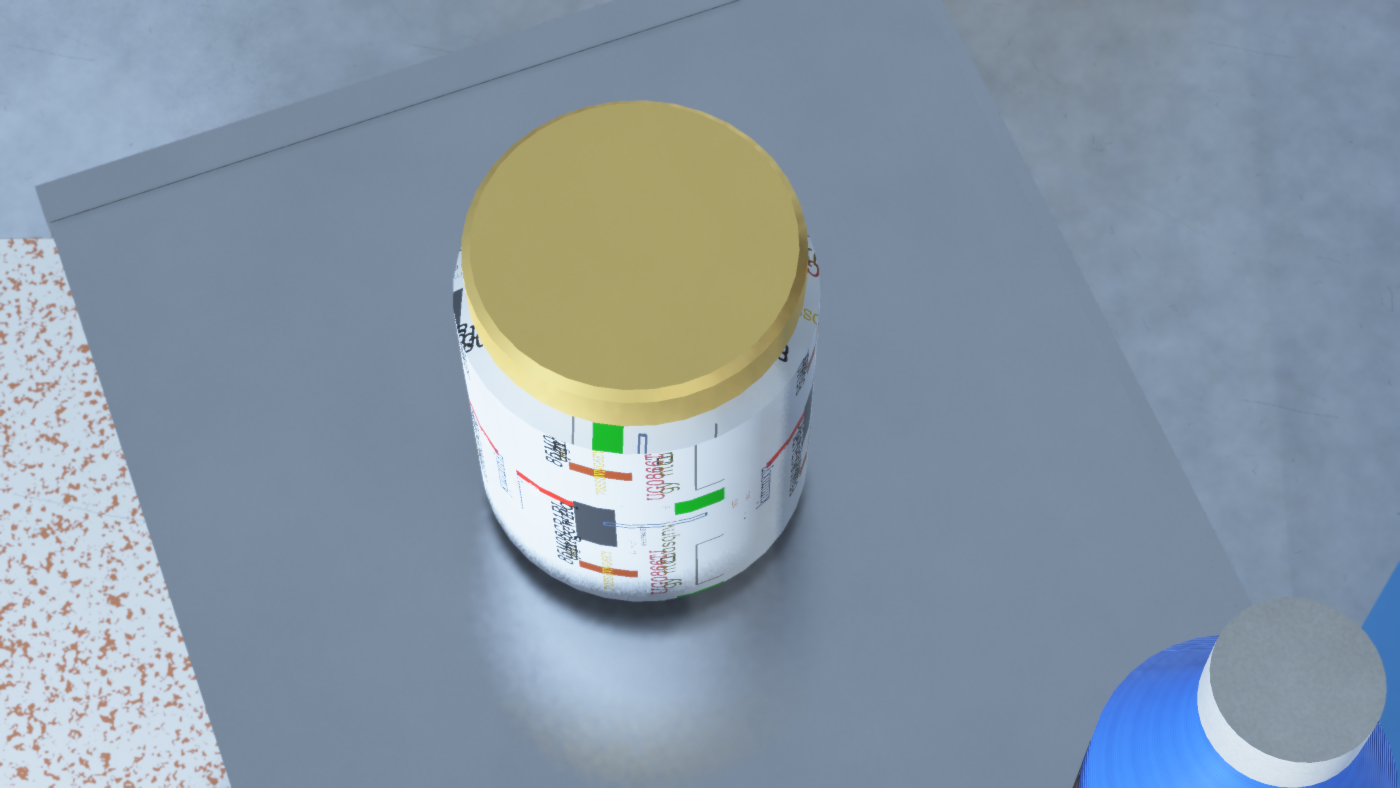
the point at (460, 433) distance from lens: 678 mm
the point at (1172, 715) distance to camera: 491 mm
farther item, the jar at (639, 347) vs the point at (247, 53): the point at (247, 53)
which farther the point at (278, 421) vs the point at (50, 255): the point at (50, 255)
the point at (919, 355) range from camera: 687 mm
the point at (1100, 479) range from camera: 672 mm
